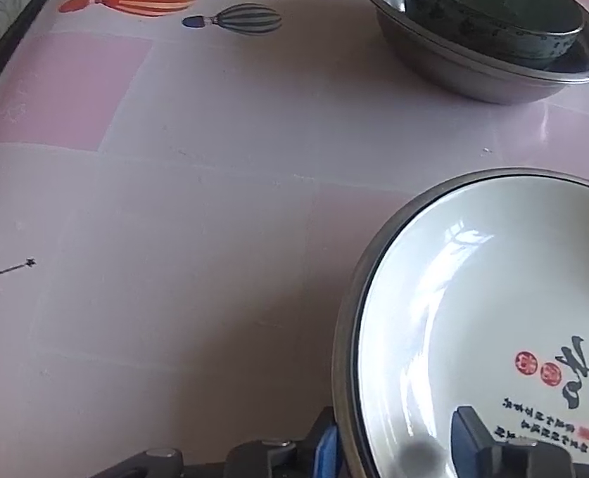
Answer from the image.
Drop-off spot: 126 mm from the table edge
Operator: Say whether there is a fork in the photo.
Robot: No, there is no fork in the photo.
Operator: distance from camera to the pink table at (x=182, y=168)?
Robot: 23.5 centimeters
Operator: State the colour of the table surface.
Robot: The table surface is pale pink with darker pink patches.
Operator: distance camera the point at (x=345, y=350)
Robot: 14.5 centimeters
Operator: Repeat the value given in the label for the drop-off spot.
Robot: 126 mm
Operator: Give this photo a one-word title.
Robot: Tableware
